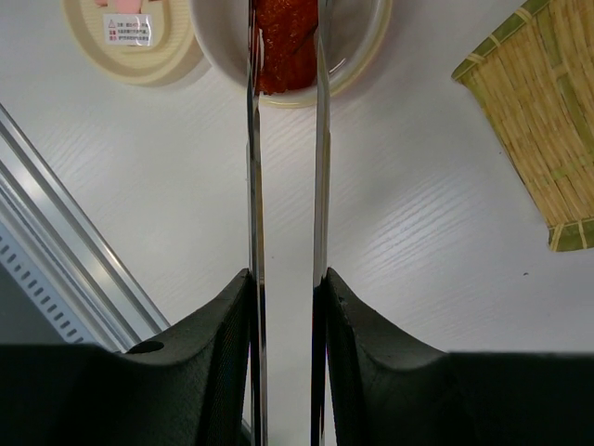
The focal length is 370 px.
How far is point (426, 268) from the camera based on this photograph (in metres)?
0.271

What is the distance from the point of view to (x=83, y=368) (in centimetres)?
3.3

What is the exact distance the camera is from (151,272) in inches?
13.31

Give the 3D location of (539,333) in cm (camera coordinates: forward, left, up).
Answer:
(26.4, -17.8, -7.8)

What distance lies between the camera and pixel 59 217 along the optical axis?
1.136 feet

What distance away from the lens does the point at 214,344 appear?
75 millimetres

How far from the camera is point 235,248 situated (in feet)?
1.008

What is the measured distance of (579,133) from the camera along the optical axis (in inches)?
8.12

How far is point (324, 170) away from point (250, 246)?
89mm

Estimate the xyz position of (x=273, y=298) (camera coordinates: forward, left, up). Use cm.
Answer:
(31.3, 2.0, -6.2)

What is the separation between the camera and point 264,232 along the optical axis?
0.970ft

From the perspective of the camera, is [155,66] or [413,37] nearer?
[413,37]

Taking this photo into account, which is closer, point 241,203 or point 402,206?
point 402,206

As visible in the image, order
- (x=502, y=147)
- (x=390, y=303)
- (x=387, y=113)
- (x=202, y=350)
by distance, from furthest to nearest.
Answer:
(x=390, y=303)
(x=387, y=113)
(x=502, y=147)
(x=202, y=350)

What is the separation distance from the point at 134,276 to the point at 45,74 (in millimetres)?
189

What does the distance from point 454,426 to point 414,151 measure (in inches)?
9.41

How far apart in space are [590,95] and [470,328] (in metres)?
0.172
